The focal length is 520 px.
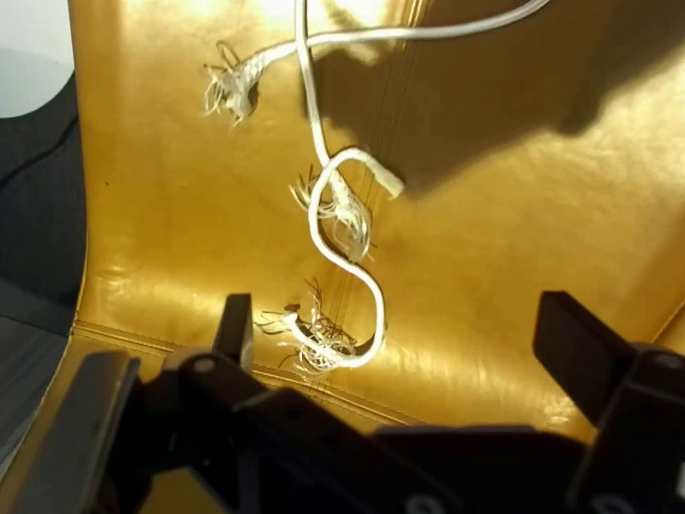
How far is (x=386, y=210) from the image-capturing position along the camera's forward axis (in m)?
0.362

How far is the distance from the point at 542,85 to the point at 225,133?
7.91 inches

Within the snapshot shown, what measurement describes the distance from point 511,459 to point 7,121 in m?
1.477

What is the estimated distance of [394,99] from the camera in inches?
12.94

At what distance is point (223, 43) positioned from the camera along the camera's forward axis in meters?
0.329

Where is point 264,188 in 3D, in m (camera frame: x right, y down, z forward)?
(-0.056, -0.049, 0.369)

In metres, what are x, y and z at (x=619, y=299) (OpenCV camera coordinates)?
(0.182, 0.028, 0.360)

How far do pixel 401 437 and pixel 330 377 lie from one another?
1.110ft

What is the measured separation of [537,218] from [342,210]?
126mm

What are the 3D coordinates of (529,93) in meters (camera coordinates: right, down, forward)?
(0.109, -0.095, 0.316)

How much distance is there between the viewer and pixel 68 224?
1342mm

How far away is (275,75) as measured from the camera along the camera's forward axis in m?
0.333

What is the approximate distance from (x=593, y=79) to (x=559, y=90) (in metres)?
0.018

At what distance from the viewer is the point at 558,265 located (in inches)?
14.11

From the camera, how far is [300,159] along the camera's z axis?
35.6 cm

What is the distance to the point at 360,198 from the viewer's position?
1.184 feet

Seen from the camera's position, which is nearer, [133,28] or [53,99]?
[133,28]

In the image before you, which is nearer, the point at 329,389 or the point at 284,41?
the point at 284,41

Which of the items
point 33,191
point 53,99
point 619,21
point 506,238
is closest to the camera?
point 619,21

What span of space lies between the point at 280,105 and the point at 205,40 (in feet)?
0.204

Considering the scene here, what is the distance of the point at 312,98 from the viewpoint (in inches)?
13.16

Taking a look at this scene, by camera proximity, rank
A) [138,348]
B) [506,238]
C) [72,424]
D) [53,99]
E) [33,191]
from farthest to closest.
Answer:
[33,191]
[53,99]
[138,348]
[506,238]
[72,424]

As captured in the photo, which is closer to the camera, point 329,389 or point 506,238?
point 506,238
